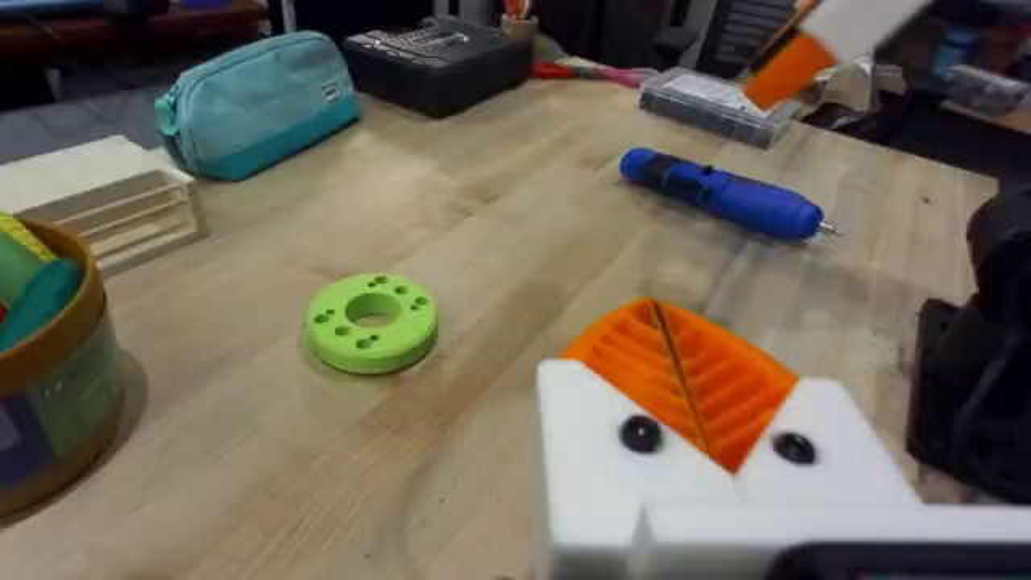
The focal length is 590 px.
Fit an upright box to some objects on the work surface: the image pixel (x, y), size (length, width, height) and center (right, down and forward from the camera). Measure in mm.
1. green round disc: [363, 323], [84, 83, 21], [-98, 26, 405] mm

